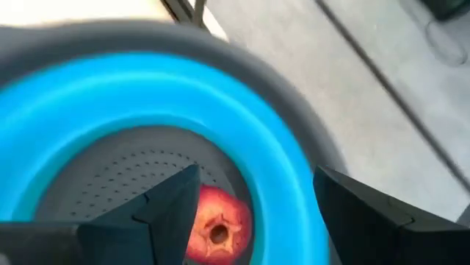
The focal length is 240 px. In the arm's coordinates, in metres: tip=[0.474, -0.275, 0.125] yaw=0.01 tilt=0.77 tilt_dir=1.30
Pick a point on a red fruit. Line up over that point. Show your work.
Red fruit: pixel (217, 225)
Where the gripper would land: (226, 192)
Error right in the image ≈ -0.005 m
Error up in the image ≈ -0.022 m
Image right, in the arm's axes = (cos(yaw), sin(yaw)) = (cos(0.01), sin(0.01)) = (1.000, 0.010)
Image up, in the arm's axes = (-sin(yaw), cos(yaw)) = (-0.010, 1.000)
Move = error right · image right + error up · image up = -0.005 · (1.000, 0.010) + (-0.022) · (-0.010, 1.000) = (-0.005, -0.022) m
Goal = tip + move = (0.474, -0.275) + (-0.005, -0.022) = (0.469, -0.297) m
Distance to move = √((-0.005)² + (-0.022)²) = 0.023 m
Lined up before moving (within 0.02 m)? 0.023 ≥ 0.02, so no
